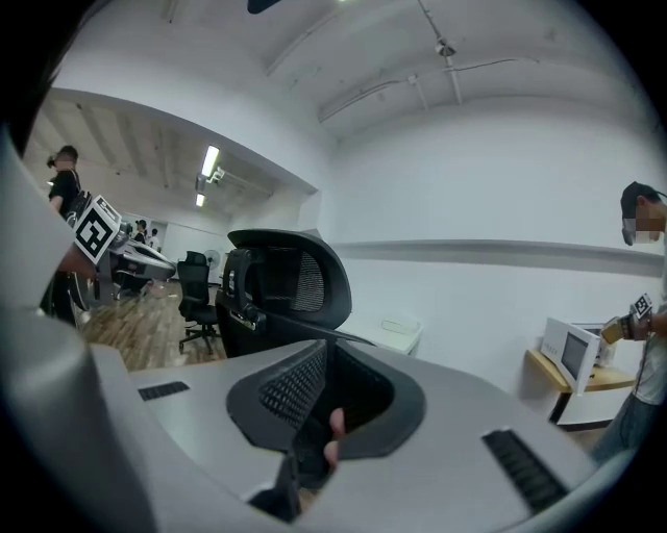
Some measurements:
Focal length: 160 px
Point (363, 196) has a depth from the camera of 1.6 m.
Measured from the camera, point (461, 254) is 1.1 m away.
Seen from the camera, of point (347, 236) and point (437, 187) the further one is point (347, 236).
